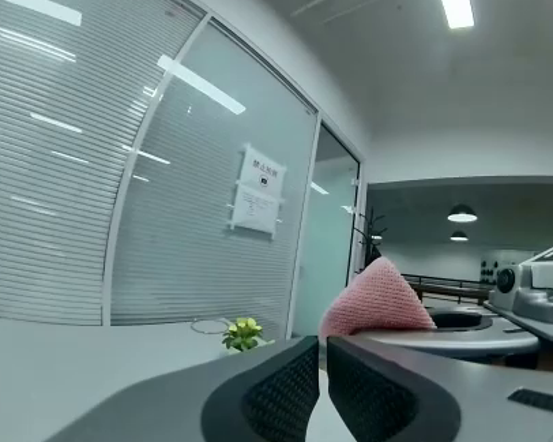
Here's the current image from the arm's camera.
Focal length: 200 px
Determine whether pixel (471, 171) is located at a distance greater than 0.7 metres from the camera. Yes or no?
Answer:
yes
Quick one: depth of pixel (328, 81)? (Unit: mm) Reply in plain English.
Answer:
From the viewpoint of this photo, pixel (328, 81) is 1717 millimetres away.
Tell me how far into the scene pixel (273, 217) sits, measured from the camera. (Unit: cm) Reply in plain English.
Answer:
The z-distance from the camera to pixel (273, 217) is 127.9 centimetres.
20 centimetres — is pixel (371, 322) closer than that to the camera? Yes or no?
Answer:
yes
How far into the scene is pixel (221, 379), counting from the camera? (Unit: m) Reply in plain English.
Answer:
Measured from the camera, pixel (221, 379) is 0.063 metres away.
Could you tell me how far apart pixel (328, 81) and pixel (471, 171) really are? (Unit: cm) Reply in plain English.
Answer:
Pixel (471, 171) lies at a distance from pixel (328, 81) of about 165.2 centimetres.
